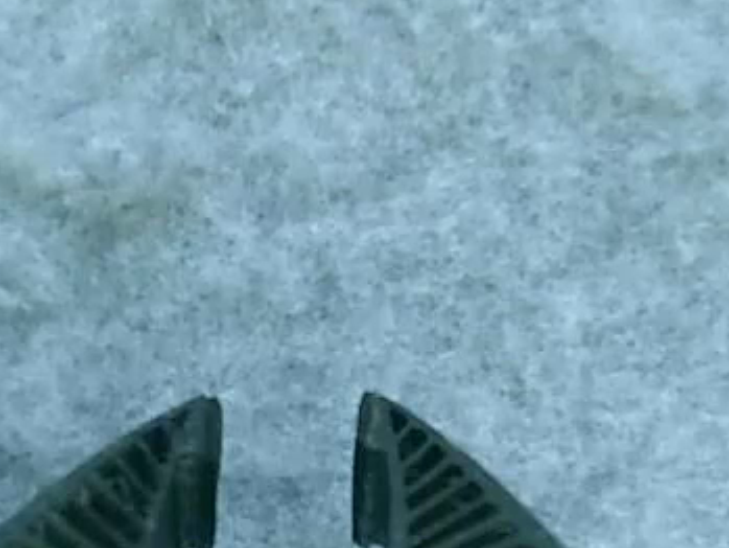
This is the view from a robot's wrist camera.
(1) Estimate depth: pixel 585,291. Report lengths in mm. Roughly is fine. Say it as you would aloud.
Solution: One hundred forty millimetres.
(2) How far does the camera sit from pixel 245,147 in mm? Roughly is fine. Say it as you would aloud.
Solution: One hundred forty millimetres.
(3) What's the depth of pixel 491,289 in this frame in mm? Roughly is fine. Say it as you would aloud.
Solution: One hundred thirty-nine millimetres.
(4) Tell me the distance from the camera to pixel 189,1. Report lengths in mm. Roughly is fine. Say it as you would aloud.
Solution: One hundred forty-two millimetres.
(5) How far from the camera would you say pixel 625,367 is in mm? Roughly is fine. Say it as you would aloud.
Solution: One hundred thirty-nine millimetres.
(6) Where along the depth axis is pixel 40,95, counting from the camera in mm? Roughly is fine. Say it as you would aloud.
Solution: One hundred thirty-nine millimetres.
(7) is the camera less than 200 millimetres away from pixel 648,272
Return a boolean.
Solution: True
